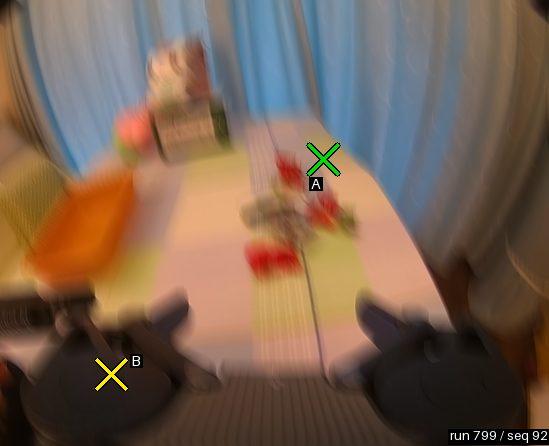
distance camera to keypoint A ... 21.7 inches
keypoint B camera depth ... 1.9 inches
